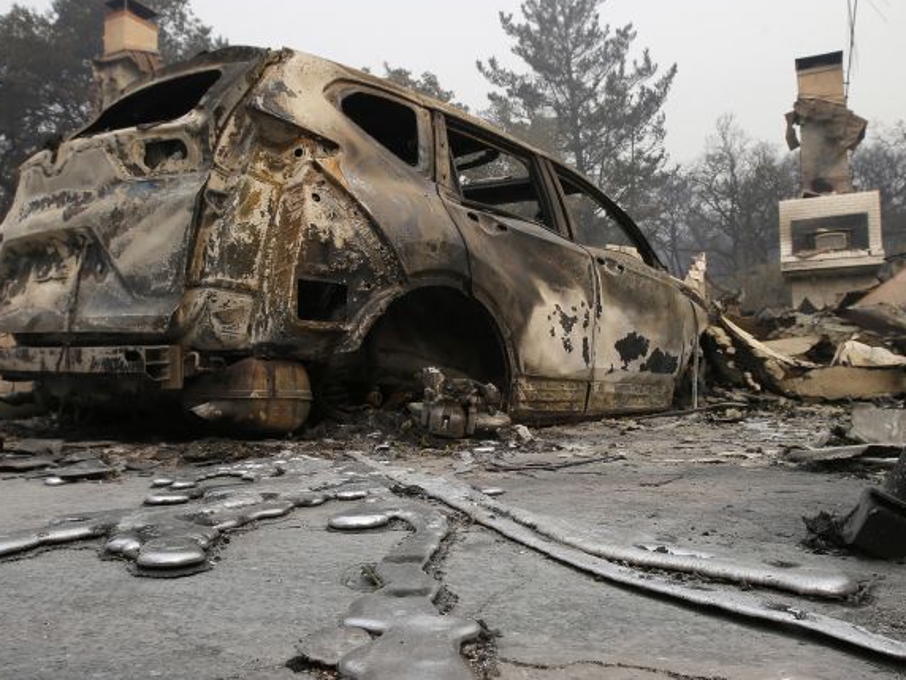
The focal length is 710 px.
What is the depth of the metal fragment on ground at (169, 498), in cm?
216.6
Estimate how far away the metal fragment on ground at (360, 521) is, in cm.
190.2
